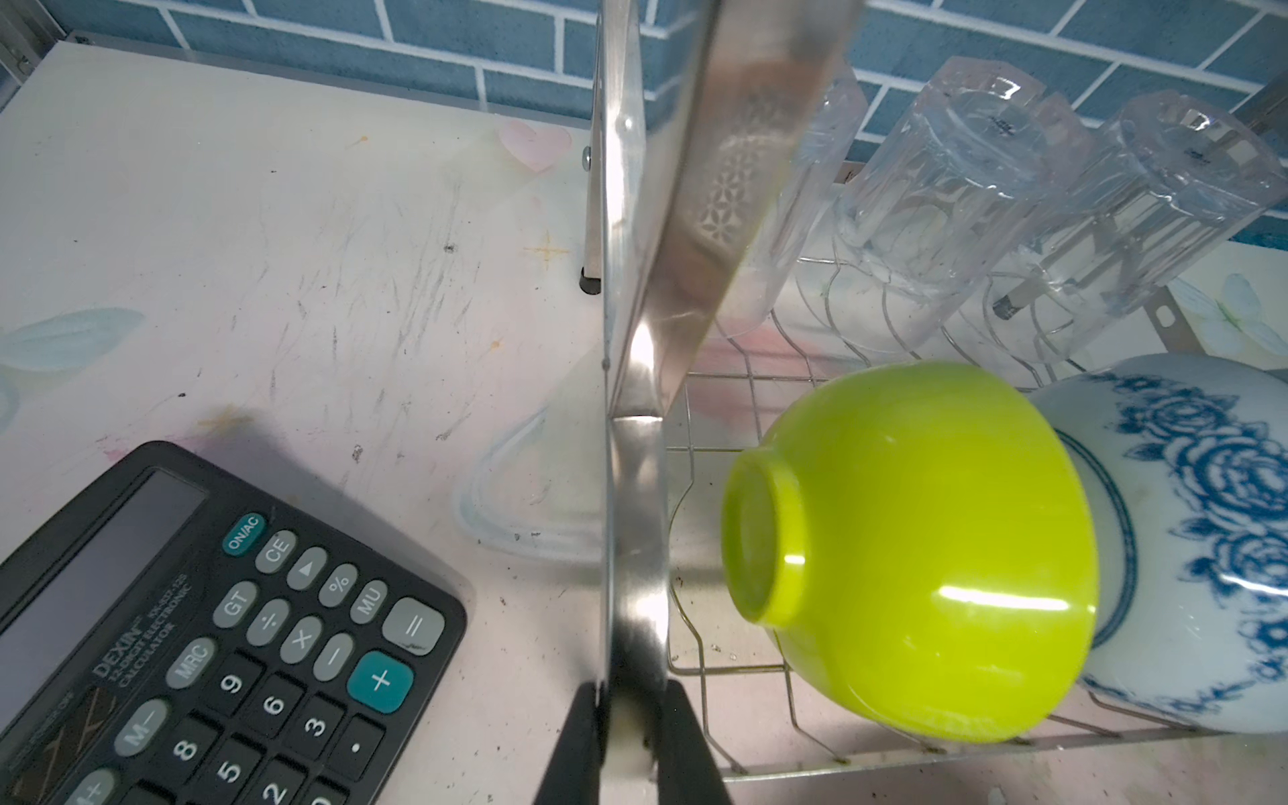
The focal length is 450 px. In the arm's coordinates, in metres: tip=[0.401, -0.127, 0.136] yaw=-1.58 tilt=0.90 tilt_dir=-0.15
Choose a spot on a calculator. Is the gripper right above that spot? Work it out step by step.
Calculator: pixel (225, 655)
Going straight down, the gripper lands at: (623, 702)
Error right in the picture ≈ -0.136 m
Error up in the picture ≈ 0.011 m
Picture right, in the arm's axes = (cos(yaw), sin(yaw)) = (cos(-1.58), sin(-1.58)) = (-0.009, -1.000)
Picture up, in the arm's axes = (-sin(yaw), cos(yaw)) = (1.000, -0.009)
Move = error right × picture right + error up × picture up = -0.136 × (-0.009, -1.000) + 0.011 × (1.000, -0.009) = (0.012, 0.136) m
New position = tip + move = (0.401, -0.127) + (0.012, 0.136) = (0.413, 0.009) m
Distance to move = √(0.012² + 0.136²) = 0.137 m
Lined up (within 0.02 m)? 0.137 ≥ 0.02, so no
